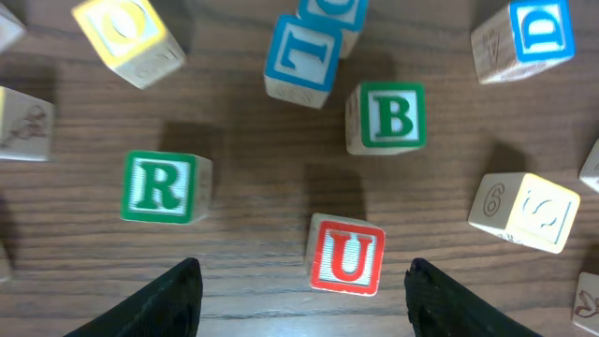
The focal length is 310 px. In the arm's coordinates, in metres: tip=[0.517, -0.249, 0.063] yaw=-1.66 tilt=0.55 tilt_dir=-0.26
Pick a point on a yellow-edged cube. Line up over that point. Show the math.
Yellow-edged cube: pixel (525, 209)
Where the gripper would land: (287, 242)
Gap right in the image ≈ 0.108 m
Gap up in the image ≈ 0.020 m
Image right, in the arm's axes = (cos(yaw), sin(yaw)) = (cos(-1.66), sin(-1.66)) = (-0.089, -0.996)
Image up, in the arm's axes = (-sin(yaw), cos(yaw)) = (0.996, -0.089)
Move = gap right · image right + gap up · image up = 0.108 · (-0.089, -0.996) + 0.020 · (0.996, -0.089) = (0.010, -0.109) m
New position = tip + move = (0.517, -0.249) + (0.010, -0.109) = (0.527, -0.358) m
Length of the move = √(0.010² + (-0.109)²) = 0.109 m
Already lined up (within 0.02 m)? 0.109 ≥ 0.02, so no
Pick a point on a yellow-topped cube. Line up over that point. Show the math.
Yellow-topped cube: pixel (134, 42)
Where the gripper would land: (287, 242)
Gap right in the image ≈ -0.068 m
Gap up in the image ≈ 0.090 m
Image right, in the arm's axes = (cos(yaw), sin(yaw)) = (cos(-1.66), sin(-1.66)) = (-0.089, -0.996)
Image up, in the arm's axes = (-sin(yaw), cos(yaw)) = (0.996, -0.089)
Move = gap right · image right + gap up · image up = -0.068 · (-0.089, -0.996) + 0.090 · (0.996, -0.089) = (0.096, 0.060) m
New position = tip + move = (0.517, -0.249) + (0.096, 0.060) = (0.613, -0.189) m
Length of the move = √(0.096² + 0.060²) = 0.113 m
Already lined up (within 0.02 m)? 0.113 ≥ 0.02, so no
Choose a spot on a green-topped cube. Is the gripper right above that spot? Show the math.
Green-topped cube: pixel (167, 177)
Where the gripper would land: (287, 242)
Gap right in the image ≈ -0.053 m
Gap up in the image ≈ 0.032 m
Image right, in the arm's axes = (cos(yaw), sin(yaw)) = (cos(-1.66), sin(-1.66)) = (-0.089, -0.996)
Image up, in the arm's axes = (-sin(yaw), cos(yaw)) = (0.996, -0.089)
Move = gap right · image right + gap up · image up = -0.053 · (-0.089, -0.996) + 0.032 · (0.996, -0.089) = (0.037, 0.050) m
New position = tip + move = (0.517, -0.249) + (0.037, 0.050) = (0.554, -0.199) m
Length of the move = √(0.037² + 0.050²) = 0.062 m
Lined up (within 0.02 m)? 0.062 ≥ 0.02, so no
